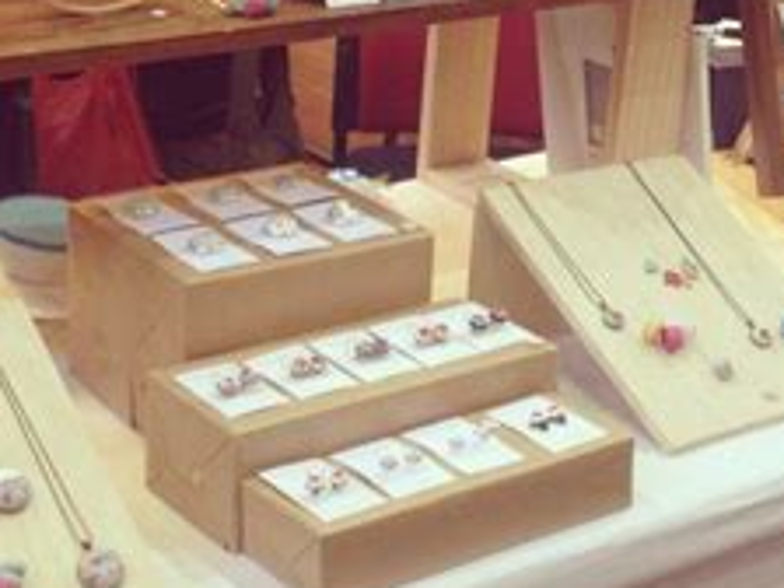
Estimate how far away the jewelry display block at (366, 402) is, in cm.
145.1
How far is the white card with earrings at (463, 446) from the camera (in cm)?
144.4
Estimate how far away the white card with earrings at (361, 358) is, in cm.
151.0
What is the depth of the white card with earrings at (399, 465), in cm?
140.3
